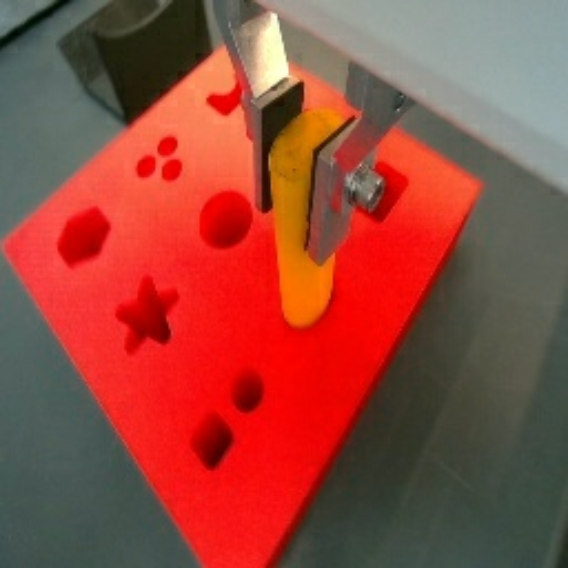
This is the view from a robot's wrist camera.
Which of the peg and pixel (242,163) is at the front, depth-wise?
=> peg
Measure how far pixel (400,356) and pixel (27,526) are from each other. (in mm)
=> 240
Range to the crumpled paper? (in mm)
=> Not in the image.
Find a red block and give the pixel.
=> (134,411)
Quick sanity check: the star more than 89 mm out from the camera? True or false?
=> True.
